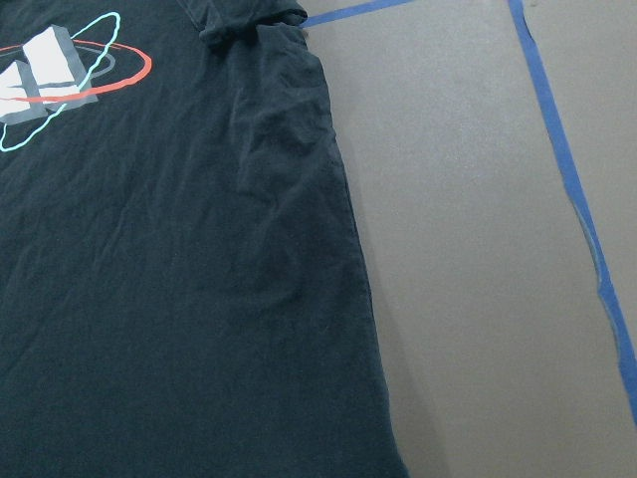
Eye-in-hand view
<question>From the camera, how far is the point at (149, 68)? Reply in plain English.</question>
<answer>Approximately 406 mm.</answer>
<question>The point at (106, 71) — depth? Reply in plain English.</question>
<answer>417 mm or so.</answer>
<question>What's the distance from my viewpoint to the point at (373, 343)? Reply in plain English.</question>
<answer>Its depth is about 272 mm.</answer>
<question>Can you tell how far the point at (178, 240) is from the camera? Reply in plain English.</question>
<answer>Roughly 336 mm from the viewpoint.</answer>
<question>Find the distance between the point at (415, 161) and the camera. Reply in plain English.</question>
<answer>318 mm from the camera.</answer>
